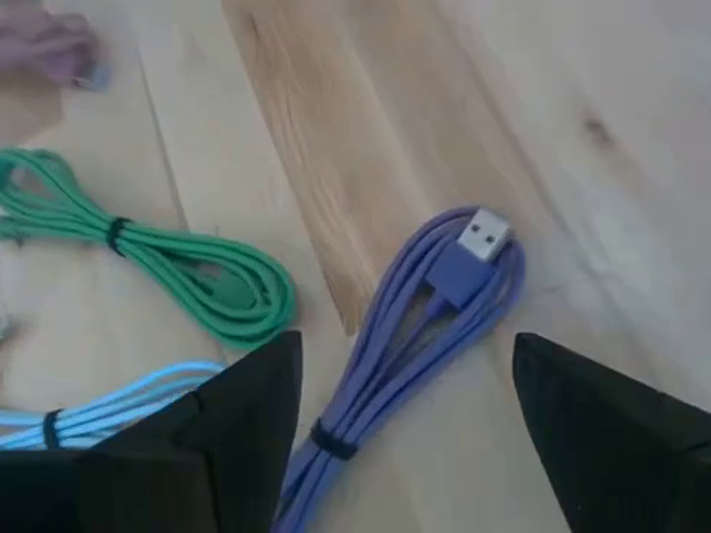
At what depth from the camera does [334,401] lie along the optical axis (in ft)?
0.48

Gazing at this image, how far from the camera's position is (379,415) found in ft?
0.46

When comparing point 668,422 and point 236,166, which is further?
point 236,166

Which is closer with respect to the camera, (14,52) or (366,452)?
(366,452)

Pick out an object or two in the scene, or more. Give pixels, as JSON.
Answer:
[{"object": "lilac USB cable", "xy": [399, 348]}]

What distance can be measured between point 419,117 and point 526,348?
101 millimetres

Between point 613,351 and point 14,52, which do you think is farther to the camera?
point 14,52

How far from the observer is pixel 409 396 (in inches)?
5.56

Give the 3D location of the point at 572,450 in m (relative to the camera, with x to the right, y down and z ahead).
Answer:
(0.037, 0.031, 0.080)

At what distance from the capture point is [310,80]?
188 millimetres

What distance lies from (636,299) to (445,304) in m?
0.05

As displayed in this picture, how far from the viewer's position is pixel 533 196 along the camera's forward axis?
0.15 meters

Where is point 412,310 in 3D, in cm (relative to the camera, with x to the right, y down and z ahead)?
(1.8, 1.4, 15.2)

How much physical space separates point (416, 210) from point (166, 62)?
137 mm

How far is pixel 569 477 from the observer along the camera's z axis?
8.2 centimetres

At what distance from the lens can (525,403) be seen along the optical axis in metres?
0.10

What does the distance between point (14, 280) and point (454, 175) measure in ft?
0.62

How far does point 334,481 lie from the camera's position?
146mm
